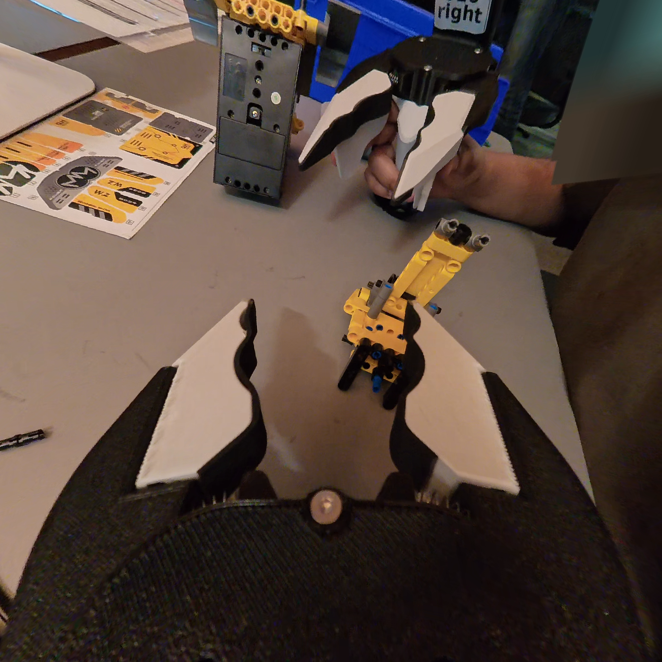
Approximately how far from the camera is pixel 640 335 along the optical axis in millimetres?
199

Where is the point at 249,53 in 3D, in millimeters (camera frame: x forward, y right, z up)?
(199, -58, 199)

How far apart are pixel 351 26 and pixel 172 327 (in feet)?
0.81

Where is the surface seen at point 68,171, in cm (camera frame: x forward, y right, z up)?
(22.1, -20.9, 12.6)

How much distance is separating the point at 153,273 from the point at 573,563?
9.24 inches

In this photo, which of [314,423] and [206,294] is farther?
[206,294]

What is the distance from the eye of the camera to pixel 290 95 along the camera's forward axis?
21.2 centimetres

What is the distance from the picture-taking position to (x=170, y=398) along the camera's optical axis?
0.259ft

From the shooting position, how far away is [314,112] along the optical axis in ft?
1.28

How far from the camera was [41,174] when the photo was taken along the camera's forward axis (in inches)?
8.37

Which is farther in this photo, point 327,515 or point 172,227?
point 172,227

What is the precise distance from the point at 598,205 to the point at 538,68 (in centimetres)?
200.1

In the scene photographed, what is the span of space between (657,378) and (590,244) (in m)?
0.14

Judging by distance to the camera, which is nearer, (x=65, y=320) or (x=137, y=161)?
(x=65, y=320)

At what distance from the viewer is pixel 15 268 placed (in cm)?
17.0

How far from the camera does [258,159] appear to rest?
229 millimetres

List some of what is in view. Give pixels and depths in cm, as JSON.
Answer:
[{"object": "sticker sheet", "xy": [97, 161], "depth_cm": 23.5}, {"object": "yellow brick assembly", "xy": [426, 272], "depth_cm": 16.4}, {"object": "grey table", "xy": [250, 258], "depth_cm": 22.4}, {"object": "black box", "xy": [254, 118], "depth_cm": 21.9}, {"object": "white tray", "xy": [36, 89], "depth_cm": 25.7}]

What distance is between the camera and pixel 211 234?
226 mm
